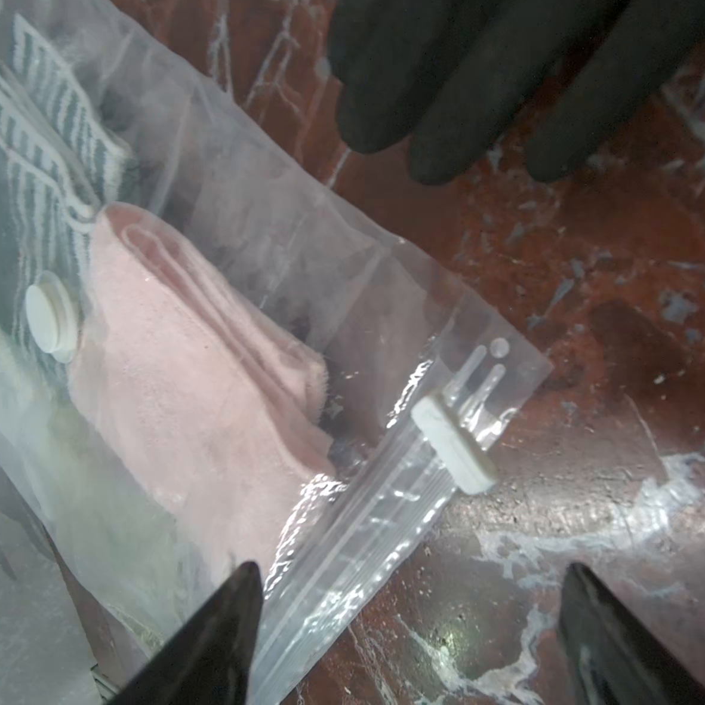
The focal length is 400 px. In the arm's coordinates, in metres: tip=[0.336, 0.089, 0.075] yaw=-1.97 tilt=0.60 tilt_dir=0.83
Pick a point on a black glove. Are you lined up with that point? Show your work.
Black glove: pixel (468, 83)
Going straight down, the gripper lands at: (511, 452)
Error right in the image ≈ -0.013 m
Error up in the image ≈ 0.110 m
Image right, in the arm's axes = (cos(yaw), sin(yaw)) = (cos(-1.97), sin(-1.97)) = (-0.389, -0.921)
Image up, in the arm's axes = (-sin(yaw), cos(yaw)) = (0.921, -0.389)
Move = error right × image right + error up × image up = -0.013 × (-0.389, -0.921) + 0.110 × (0.921, -0.389) = (0.106, -0.031) m
Goal = tip + move = (0.336, 0.089) + (0.106, -0.031) = (0.442, 0.058) m
Length of the move = √(0.106² + (-0.031)²) = 0.110 m
Lined up (within 0.02 m)? 0.110 ≥ 0.02, so no
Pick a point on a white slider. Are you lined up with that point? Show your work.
White slider: pixel (452, 445)
Going straight down, the gripper lands at: (511, 452)
Error right in the image ≈ -0.008 m
Error up in the image ≈ 0.015 m
Image right, in the arm's axes = (cos(yaw), sin(yaw)) = (cos(-1.97), sin(-1.97)) = (-0.389, -0.921)
Image up, in the arm's axes = (-sin(yaw), cos(yaw)) = (0.921, -0.389)
Move = error right × image right + error up × image up = -0.008 × (-0.389, -0.921) + 0.015 × (0.921, -0.389) = (0.017, 0.002) m
Goal = tip + move = (0.336, 0.089) + (0.017, 0.002) = (0.353, 0.091) m
Length of the move = √(0.017² + 0.002²) = 0.017 m
Lined up (within 0.02 m)? 0.017 < 0.02, so yes
